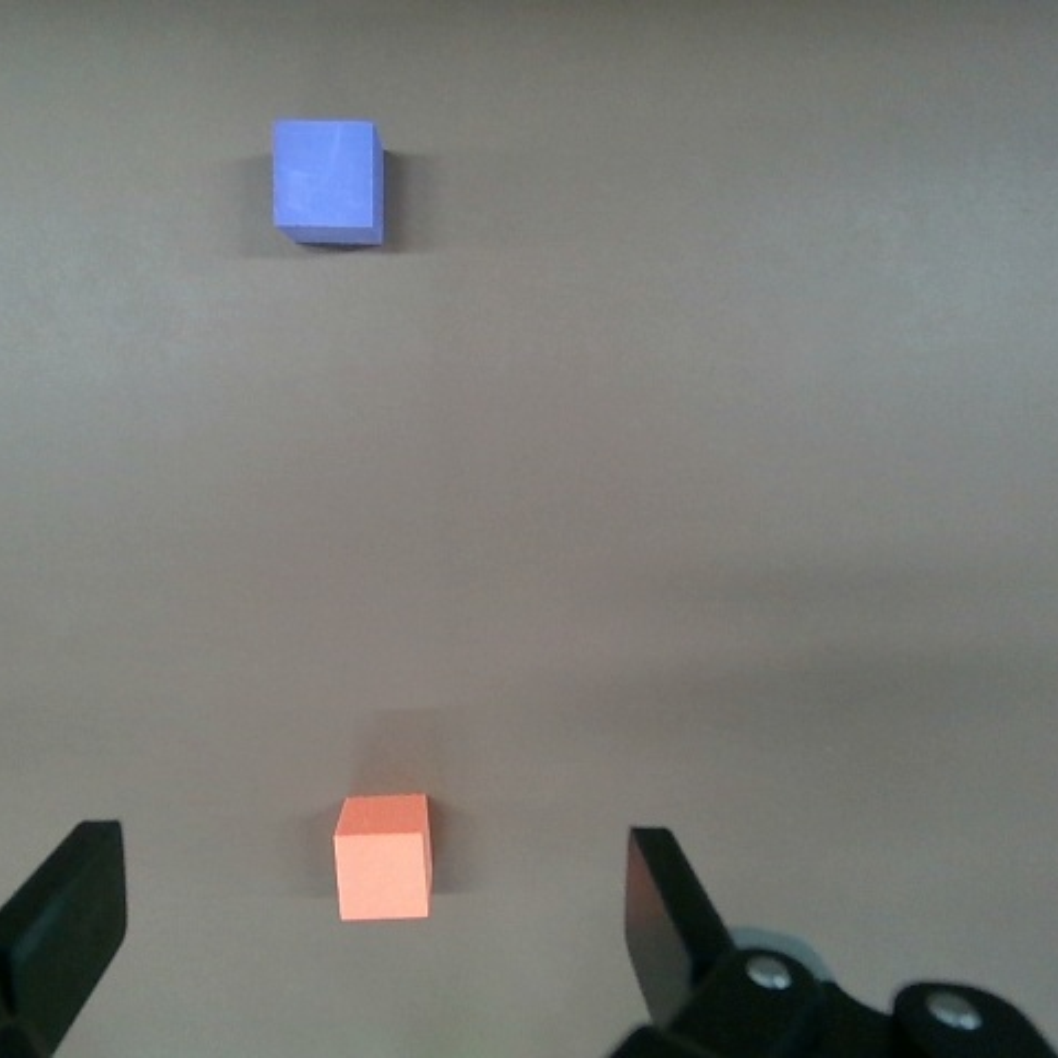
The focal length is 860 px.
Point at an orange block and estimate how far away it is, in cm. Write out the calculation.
Location: (384, 854)
Endpoints: (380, 794), (386, 919)
Size in pixels = √((386 − 380)² + (919 − 794)²) = 125 px
Real size ≈ 8.5 cm
Distance = focal length × real size / size in pixels = 860 × 8.5 / 125 = 58.5 cm
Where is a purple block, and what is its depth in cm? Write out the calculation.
Location: (327, 179)
Endpoints: (272, 184), (384, 184)
Size in pixels = 384 − 272 = 112 px
Real size ≈ 6.5 cm
Distance = focal length × real size / size in pixels = 860 × 6.5 / 112 = 49.9 cm
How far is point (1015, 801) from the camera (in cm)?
62.2
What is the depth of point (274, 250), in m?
0.561
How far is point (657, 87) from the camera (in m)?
0.539
